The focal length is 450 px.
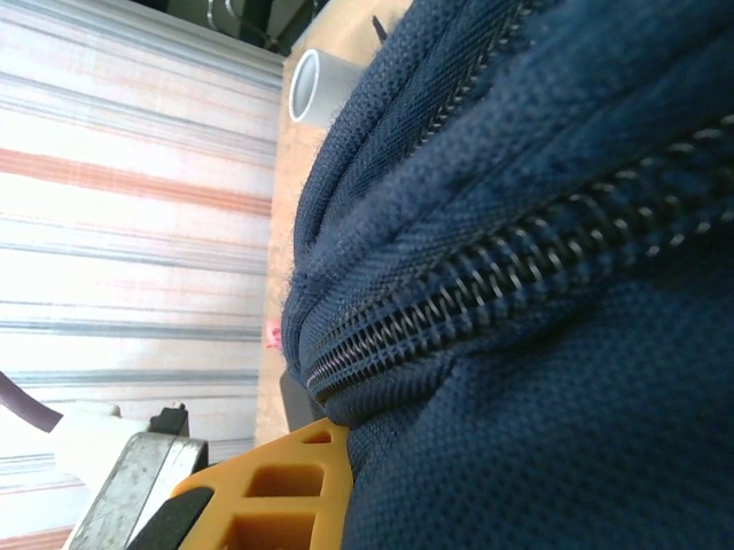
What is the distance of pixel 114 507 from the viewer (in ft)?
0.408

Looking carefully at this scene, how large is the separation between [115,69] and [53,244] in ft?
0.906

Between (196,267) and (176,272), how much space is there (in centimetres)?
3.2

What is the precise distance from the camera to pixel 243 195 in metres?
0.771

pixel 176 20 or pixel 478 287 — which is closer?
pixel 478 287

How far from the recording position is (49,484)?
24.61 inches

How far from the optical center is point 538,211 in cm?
4.6

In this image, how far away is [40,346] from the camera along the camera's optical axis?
0.622 m

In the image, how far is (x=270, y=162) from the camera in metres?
0.792

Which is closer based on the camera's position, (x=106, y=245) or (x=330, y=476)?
(x=330, y=476)

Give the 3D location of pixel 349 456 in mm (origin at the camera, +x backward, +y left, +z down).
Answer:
(-71, 2, 29)

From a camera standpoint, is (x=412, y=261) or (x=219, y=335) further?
(x=219, y=335)

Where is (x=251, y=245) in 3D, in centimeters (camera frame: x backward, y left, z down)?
(-77.6, 19.3, -4.6)

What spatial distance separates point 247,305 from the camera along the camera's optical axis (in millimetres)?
770

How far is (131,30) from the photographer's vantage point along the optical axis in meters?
0.677

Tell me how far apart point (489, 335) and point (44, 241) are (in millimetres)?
740

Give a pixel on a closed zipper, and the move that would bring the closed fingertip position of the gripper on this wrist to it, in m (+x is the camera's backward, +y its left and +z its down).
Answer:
[493,287], offset (0.046, -0.013, -0.032)

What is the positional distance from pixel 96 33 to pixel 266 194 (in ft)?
1.099
